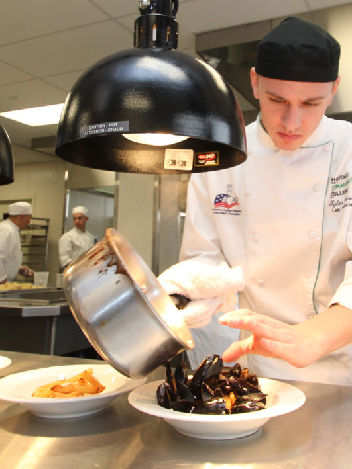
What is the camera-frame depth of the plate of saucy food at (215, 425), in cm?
72.9
